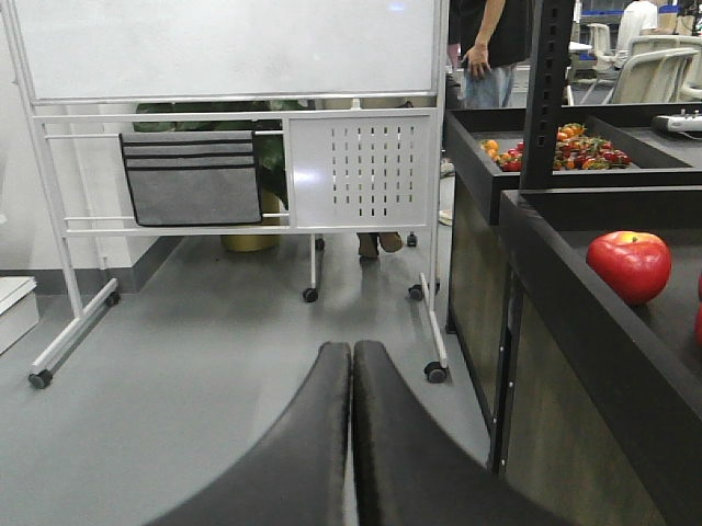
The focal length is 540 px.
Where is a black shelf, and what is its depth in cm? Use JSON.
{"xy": [570, 289], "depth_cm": 65.7}
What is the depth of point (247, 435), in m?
1.46
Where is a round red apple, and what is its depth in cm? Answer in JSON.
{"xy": [627, 266], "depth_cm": 65.5}
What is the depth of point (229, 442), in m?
1.44
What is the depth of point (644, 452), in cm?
49.4
